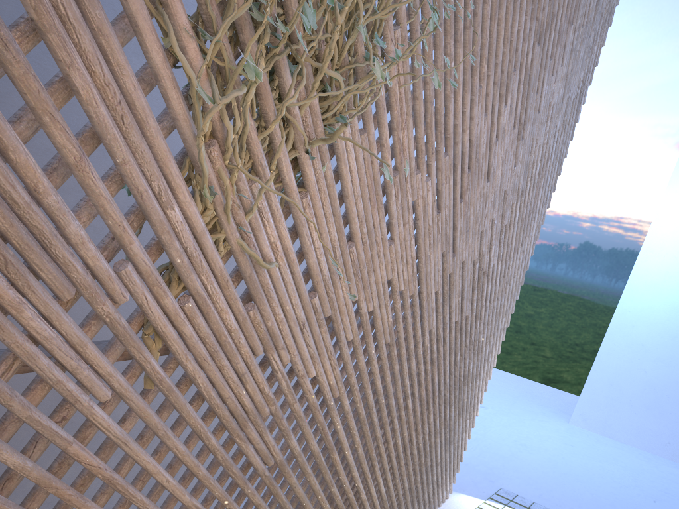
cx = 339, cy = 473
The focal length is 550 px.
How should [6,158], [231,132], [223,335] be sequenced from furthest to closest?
[223,335]
[231,132]
[6,158]

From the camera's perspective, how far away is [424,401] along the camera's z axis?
3.12 m

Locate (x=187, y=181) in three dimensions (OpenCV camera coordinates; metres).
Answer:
(-0.31, -0.61, 1.13)

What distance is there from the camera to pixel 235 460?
1713 mm

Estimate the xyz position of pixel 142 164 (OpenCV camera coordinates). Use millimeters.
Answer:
(-350, -548, 968)

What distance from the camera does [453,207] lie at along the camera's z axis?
2425 mm

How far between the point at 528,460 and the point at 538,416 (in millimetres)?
2343

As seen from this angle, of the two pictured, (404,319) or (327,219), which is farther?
(404,319)

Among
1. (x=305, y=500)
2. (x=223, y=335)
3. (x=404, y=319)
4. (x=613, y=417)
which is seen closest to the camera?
(x=223, y=335)

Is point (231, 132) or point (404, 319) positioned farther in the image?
point (404, 319)

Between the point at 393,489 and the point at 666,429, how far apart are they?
6.26 m

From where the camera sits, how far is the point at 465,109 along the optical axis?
6.92 feet

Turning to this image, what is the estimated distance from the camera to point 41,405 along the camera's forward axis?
254 cm

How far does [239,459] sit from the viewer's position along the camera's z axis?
172 centimetres

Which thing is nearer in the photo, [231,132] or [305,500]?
[231,132]

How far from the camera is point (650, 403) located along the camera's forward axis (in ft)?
26.0

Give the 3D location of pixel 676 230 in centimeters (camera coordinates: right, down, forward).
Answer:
(450, -325, 727)

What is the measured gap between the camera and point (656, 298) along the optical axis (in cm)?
758

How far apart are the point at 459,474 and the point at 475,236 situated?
10.4ft

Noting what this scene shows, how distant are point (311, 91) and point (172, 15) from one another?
0.42 m

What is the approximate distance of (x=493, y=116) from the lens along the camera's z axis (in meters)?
2.40

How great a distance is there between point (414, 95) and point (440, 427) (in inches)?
89.3

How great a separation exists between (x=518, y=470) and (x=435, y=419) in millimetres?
2978
